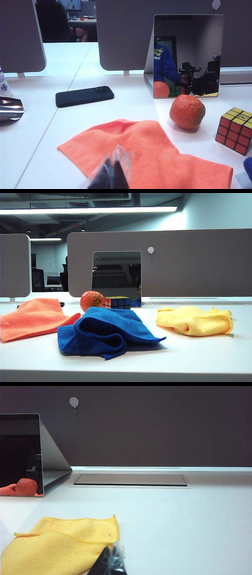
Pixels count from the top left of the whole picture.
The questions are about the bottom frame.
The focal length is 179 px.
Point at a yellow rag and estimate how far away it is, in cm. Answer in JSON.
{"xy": [59, 545], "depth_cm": 30.5}
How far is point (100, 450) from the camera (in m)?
0.68
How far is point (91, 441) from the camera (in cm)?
66.3
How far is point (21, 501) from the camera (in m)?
0.49
